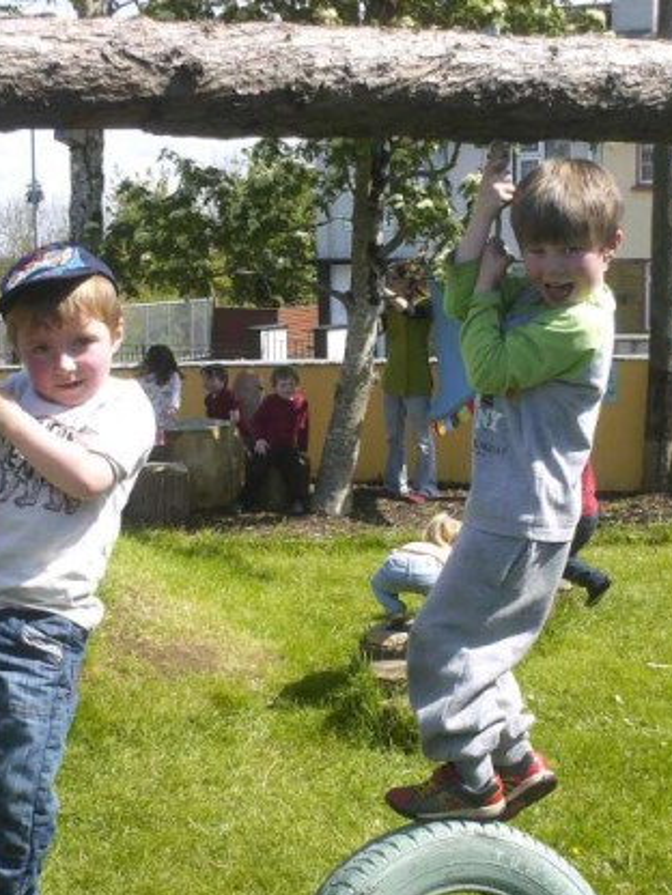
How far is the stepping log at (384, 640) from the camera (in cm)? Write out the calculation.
Edges: (360, 641), (407, 641)
Physical size ≈ 22.3 cm
Size in the image = 407 − 360 = 47 px
Focal length ≈ 1540 px
Distance = focal length × physical size ÷ size in the image = 1540 × 22.3 ÷ 47 = 730.7 cm
